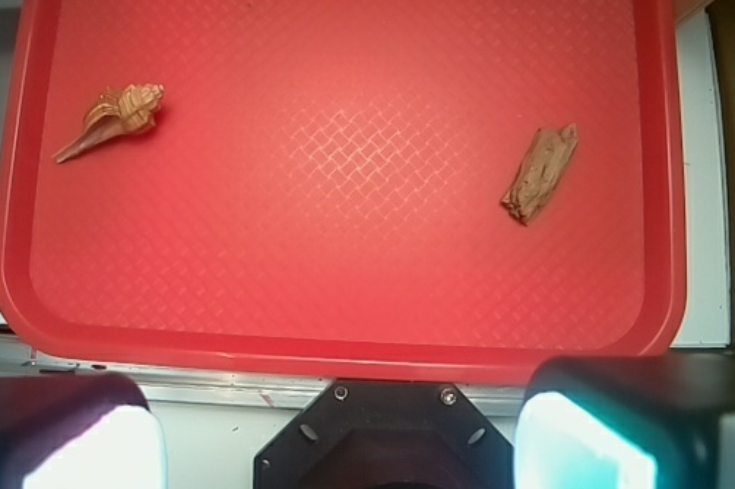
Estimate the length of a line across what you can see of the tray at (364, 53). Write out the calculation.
True span: about 44.4 cm
Edge pixels: (8, 120), (678, 145)
Apparent span = sqrt((678 - 8)^2 + (145 - 120)^2) = 670 px
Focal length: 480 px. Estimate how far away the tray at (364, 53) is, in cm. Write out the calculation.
Depth = focal length * true span / apparent span = 480 * 44.4 / 670 = 31.8 cm
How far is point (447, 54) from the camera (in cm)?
32.5
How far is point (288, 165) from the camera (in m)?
0.32
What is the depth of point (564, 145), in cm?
31.2
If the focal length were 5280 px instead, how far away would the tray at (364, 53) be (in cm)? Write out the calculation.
Depth = focal length * true span / apparent span = 5280 * 44.4 / 670 = 349.9 cm
